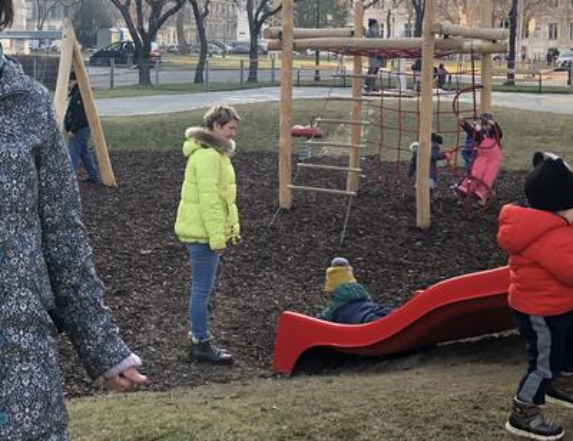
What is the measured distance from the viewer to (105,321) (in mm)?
2661

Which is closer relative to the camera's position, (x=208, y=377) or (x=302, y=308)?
(x=208, y=377)

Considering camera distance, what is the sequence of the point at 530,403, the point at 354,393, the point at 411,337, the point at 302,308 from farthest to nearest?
the point at 302,308 → the point at 411,337 → the point at 354,393 → the point at 530,403

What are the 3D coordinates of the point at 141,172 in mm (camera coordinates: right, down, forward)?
(-2146, -708, 14686)

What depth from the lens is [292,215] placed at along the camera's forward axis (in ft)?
38.9

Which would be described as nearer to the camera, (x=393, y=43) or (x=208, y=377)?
(x=208, y=377)

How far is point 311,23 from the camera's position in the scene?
238 ft

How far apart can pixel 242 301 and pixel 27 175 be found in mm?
6337

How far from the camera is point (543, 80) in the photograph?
45585mm

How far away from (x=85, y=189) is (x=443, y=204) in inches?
185

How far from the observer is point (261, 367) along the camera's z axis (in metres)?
7.07

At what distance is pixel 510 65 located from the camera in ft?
131

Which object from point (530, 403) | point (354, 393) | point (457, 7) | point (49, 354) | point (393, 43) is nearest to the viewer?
point (49, 354)

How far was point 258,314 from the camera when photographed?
8394 mm

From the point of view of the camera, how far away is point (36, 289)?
8.02 feet

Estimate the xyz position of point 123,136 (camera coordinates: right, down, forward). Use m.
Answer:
(-2.94, -1.51, 17.94)

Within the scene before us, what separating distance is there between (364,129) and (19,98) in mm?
18440

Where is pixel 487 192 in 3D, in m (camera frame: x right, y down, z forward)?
(2.43, -0.34, 12.21)

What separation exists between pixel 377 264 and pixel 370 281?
1.87 feet

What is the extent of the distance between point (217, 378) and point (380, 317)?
117 cm

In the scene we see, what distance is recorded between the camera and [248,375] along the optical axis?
6.82m

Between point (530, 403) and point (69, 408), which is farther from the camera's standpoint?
point (69, 408)

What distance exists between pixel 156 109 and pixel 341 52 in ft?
38.4
